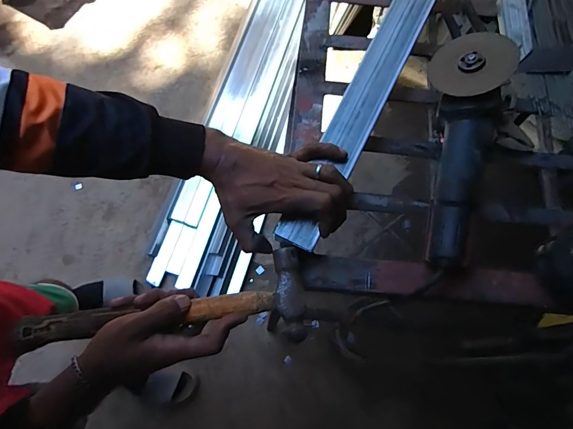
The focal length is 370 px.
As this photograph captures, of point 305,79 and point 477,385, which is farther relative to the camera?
point 477,385

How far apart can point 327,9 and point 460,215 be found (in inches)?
14.89

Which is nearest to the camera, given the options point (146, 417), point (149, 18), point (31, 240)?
point (146, 417)

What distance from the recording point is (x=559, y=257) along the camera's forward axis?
404 mm

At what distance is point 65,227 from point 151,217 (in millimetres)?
329

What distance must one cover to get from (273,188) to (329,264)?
0.384 ft

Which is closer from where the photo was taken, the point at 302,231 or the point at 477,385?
the point at 302,231

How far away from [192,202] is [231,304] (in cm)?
100.9

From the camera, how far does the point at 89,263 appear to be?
1339 mm

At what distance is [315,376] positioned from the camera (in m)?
1.237

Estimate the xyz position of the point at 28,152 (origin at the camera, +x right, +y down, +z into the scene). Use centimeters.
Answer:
(-23.5, -5.6, 33.4)

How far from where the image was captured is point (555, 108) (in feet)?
1.647

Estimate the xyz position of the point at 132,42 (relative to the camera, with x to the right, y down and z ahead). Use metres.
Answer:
(-0.706, -0.794, 1.687)

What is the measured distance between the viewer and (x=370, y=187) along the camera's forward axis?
4.766ft

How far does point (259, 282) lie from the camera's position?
1319 mm

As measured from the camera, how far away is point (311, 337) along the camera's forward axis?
4.095 feet

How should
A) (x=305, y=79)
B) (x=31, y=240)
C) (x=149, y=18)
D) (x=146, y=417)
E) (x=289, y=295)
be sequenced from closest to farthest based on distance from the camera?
(x=289, y=295) < (x=305, y=79) < (x=146, y=417) < (x=31, y=240) < (x=149, y=18)

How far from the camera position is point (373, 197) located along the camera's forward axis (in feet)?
1.494

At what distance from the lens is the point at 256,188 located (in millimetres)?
389

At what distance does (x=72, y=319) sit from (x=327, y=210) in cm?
30.3

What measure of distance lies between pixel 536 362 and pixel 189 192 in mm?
1304

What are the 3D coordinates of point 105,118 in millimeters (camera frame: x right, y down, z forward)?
(-173, -91, 350)

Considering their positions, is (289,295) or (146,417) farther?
(146,417)
